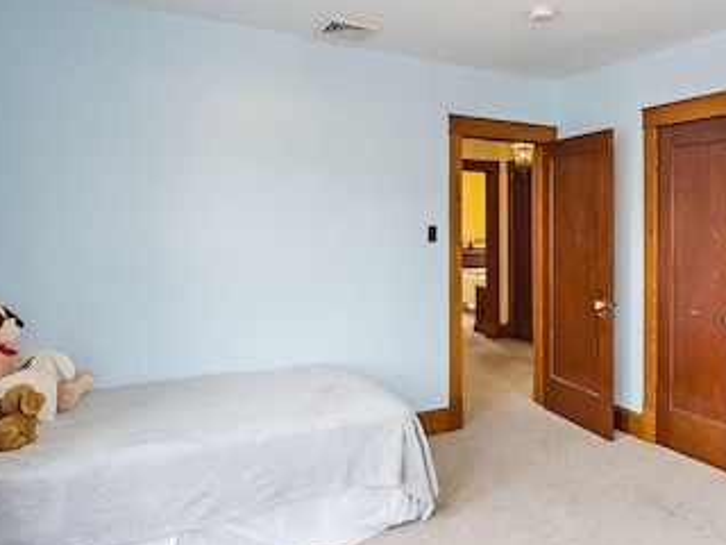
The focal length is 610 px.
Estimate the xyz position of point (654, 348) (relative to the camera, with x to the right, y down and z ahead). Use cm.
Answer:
(185, 48, 366)

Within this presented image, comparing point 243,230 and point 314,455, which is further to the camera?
point 243,230

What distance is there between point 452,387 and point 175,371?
5.71ft

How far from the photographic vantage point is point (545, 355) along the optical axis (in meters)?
4.58

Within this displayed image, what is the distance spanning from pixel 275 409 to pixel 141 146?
60.7 inches

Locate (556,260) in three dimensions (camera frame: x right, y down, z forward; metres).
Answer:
(1.45, -0.10, 4.35)

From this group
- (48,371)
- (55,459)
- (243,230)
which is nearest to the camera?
(55,459)

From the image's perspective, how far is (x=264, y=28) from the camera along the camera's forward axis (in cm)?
345

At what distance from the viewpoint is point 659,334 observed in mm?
3628

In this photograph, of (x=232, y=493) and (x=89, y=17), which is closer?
(x=232, y=493)

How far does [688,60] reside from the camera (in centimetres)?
326

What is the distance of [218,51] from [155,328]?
1.52 meters

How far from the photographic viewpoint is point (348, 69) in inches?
146

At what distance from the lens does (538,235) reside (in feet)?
15.4

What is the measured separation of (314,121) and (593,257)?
201 cm

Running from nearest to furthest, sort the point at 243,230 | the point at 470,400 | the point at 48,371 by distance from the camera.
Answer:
the point at 48,371
the point at 243,230
the point at 470,400

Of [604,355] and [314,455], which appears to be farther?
[604,355]

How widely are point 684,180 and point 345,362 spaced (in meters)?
2.32

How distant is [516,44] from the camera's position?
136 inches

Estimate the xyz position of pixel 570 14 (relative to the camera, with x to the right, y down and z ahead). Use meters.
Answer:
(1.07, -1.33, 2.90)

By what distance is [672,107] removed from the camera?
133 inches

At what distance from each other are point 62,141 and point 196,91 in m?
0.68

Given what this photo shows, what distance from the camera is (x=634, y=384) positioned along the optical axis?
386 cm
